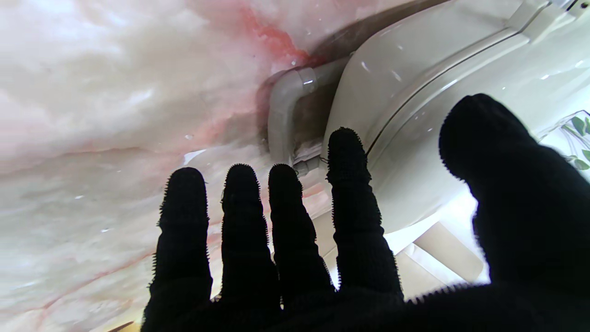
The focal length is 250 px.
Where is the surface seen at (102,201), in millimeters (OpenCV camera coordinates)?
(-129, 24, 166)

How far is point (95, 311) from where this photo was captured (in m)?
0.298

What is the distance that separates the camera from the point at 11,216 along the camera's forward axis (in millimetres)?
138

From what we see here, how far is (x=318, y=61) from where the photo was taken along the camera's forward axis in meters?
0.169

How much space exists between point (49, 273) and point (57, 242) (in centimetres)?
4.8

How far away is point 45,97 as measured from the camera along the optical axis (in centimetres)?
10.3

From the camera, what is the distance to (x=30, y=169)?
4.84 inches

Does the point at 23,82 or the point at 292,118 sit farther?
the point at 292,118

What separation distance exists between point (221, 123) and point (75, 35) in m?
0.085

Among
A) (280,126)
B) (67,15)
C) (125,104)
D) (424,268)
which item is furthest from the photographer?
(424,268)

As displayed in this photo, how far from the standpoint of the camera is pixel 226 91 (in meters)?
0.150

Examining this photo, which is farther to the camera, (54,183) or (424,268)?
(424,268)

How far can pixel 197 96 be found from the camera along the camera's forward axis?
0.463ft

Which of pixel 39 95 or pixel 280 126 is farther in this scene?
pixel 280 126

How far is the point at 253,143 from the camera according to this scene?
8.02 inches

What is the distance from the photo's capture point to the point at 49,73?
9.7 cm

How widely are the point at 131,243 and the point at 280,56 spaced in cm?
20.6

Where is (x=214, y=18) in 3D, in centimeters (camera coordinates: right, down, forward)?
(-3.7, -6.7, 11.3)

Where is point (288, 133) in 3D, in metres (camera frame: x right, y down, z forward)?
(-0.006, -0.025, 0.190)

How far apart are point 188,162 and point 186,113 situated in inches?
1.82

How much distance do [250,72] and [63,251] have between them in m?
0.191

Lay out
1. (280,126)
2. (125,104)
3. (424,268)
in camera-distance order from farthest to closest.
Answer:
(424,268) → (280,126) → (125,104)

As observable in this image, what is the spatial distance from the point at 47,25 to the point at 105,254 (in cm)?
19.8
